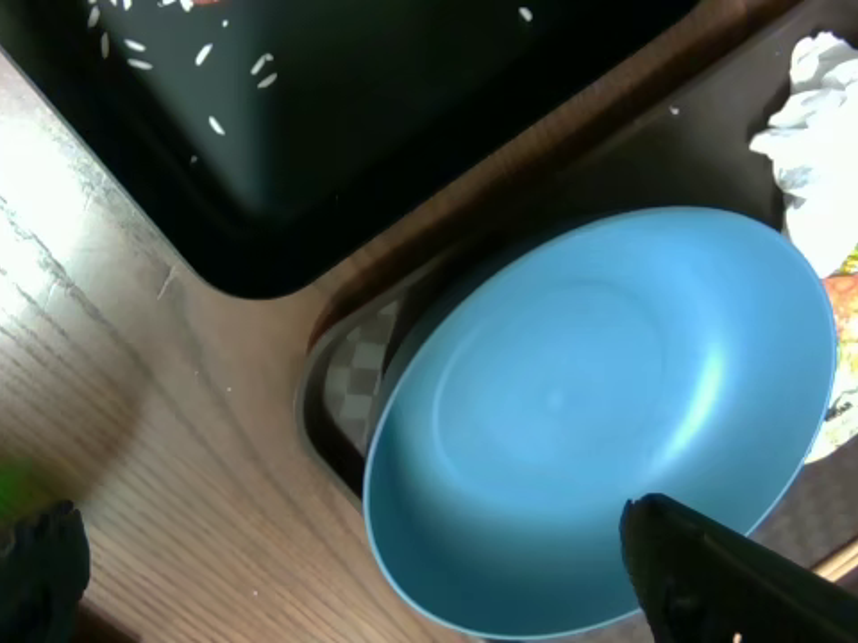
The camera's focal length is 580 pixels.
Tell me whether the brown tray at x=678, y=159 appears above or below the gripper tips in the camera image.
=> In the camera image, the brown tray at x=678, y=159 is above the gripper tips.
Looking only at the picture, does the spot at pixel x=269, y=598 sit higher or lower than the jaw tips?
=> The spot at pixel x=269, y=598 is lower in the picture.
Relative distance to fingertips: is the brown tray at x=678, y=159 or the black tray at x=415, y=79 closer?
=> From the fingertips, the nearer of the brown tray at x=678, y=159 and the black tray at x=415, y=79 is the black tray.
